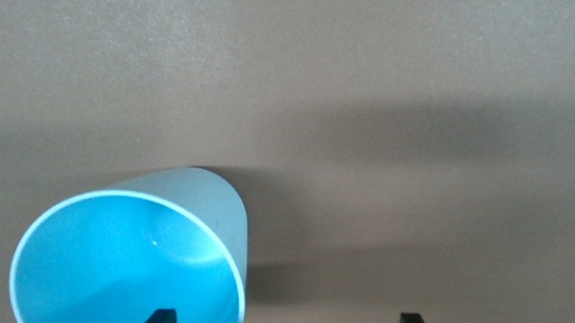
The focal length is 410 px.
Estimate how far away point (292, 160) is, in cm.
20.9
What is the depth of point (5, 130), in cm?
20.0
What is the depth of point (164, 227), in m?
0.21
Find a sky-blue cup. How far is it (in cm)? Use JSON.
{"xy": [128, 249], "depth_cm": 19.9}
